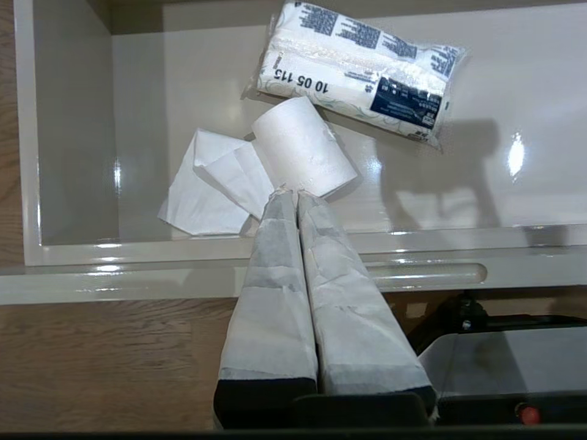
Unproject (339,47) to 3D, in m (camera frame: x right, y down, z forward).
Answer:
(0.045, -0.175, 0.408)

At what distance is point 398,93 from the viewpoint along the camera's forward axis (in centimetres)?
40.8

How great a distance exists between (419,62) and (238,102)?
0.635 feet

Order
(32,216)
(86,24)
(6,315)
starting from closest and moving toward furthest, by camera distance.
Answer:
(32,216)
(86,24)
(6,315)

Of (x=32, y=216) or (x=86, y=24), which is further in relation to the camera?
(x=86, y=24)

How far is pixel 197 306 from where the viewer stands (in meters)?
0.818

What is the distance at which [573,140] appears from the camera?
1.509 feet

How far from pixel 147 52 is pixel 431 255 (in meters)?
0.379

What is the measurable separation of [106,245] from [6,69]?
2.668 feet

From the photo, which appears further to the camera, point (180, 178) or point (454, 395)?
point (454, 395)

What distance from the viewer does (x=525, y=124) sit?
18.07 inches

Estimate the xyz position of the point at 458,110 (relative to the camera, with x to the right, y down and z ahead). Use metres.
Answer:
(0.182, -0.121, 0.457)

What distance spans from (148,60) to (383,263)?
361 mm

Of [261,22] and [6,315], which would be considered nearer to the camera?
[261,22]

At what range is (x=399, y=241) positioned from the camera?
11.37 inches

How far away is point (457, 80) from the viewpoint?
0.457 m

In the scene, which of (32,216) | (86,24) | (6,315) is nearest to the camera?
(32,216)

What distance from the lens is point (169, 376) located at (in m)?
0.821

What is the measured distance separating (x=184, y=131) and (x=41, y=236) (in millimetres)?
204

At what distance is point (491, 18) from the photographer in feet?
1.507

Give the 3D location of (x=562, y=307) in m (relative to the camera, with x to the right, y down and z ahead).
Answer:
(0.549, 0.180, 0.853)

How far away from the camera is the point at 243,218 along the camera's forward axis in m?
0.429
